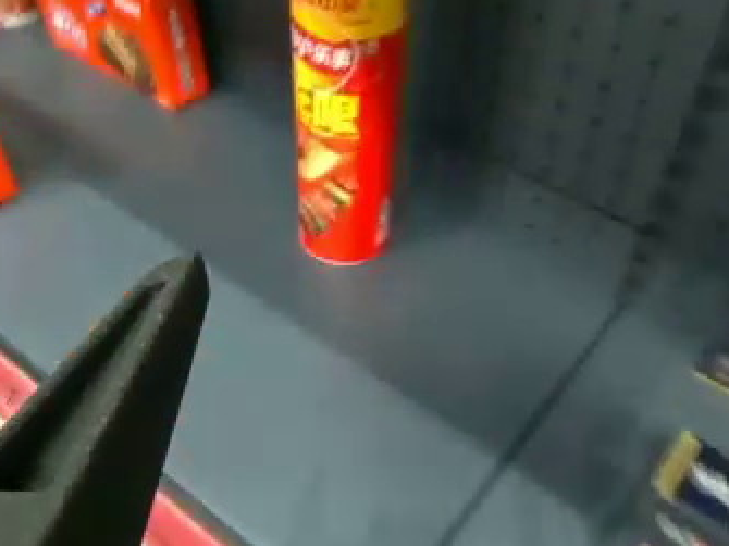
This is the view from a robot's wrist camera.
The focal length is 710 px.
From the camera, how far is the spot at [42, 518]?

About 7.4 cm.

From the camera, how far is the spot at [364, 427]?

About 40.8 cm.

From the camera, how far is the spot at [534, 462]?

About 39.1 cm.

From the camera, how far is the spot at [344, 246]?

About 48.8 cm.

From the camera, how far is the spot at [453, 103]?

About 50.5 cm.

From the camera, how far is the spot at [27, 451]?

About 8.5 cm.

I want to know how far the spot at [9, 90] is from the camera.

It's roughly 61.9 cm from the lens.

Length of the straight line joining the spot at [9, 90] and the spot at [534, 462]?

Somewhere around 51.7 cm.

